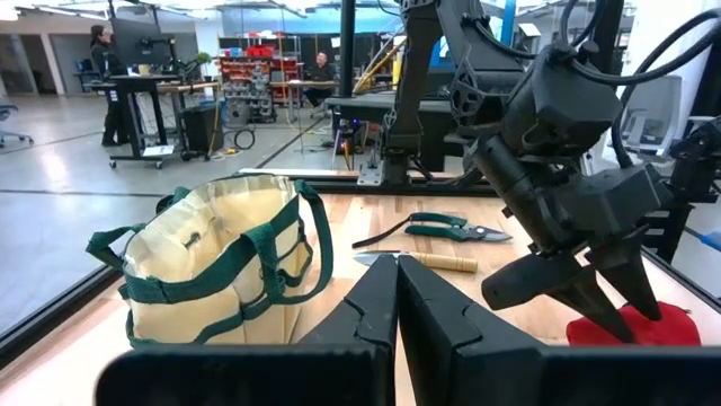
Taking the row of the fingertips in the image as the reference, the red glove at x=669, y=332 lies below it.
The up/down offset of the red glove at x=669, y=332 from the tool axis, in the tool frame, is 5.8in down.
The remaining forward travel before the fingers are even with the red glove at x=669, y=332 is 6.1in.
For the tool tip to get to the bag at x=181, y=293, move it 4.7in to the left, 2.7in down and 3.5in forward.
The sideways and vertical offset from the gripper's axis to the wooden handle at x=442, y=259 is 3.8in to the right and 7.4in down.
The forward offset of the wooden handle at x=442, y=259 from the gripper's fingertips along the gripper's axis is 14.0in.
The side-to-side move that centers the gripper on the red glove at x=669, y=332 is 9.7in to the right.
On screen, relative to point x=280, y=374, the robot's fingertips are higher.
